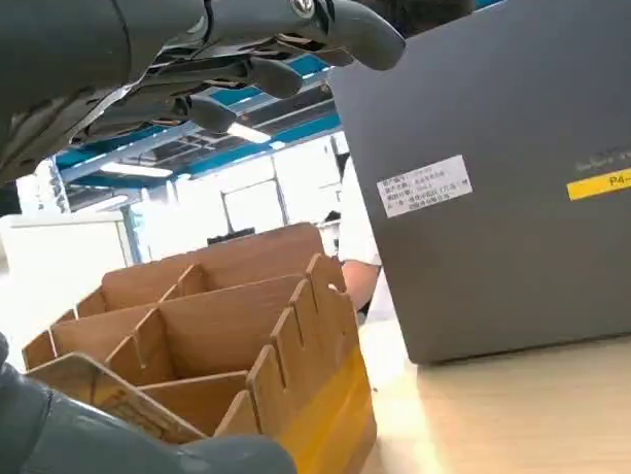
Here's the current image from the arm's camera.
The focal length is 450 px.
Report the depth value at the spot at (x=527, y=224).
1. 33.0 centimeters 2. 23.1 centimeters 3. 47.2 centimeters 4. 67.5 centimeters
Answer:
1.
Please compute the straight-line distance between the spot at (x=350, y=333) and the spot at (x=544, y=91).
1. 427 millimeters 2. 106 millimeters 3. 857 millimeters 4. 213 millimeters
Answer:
4.
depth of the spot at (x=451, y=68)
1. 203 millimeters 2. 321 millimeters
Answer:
2.
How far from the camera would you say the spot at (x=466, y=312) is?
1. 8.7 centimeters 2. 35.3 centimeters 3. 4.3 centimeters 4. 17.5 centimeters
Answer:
2.
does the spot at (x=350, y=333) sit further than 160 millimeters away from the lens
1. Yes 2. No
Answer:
1.
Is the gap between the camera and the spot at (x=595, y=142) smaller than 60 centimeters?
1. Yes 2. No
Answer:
1.
